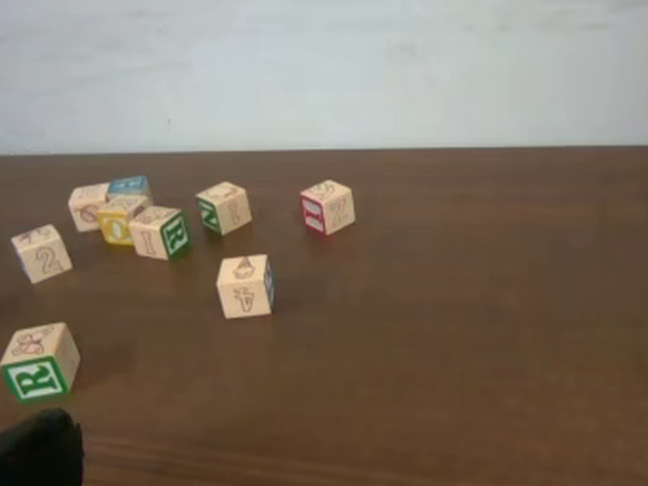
Along the tool's pointing axis, how far past the tip is the block seen at (41, 360)?
(A) 0.208 meters
(B) 0.101 meters
(C) 0.024 meters
(D) 0.049 meters

A

Which way to the block seen at (41, 360) from the tool tip, left or right?
(A) right
(B) left

B

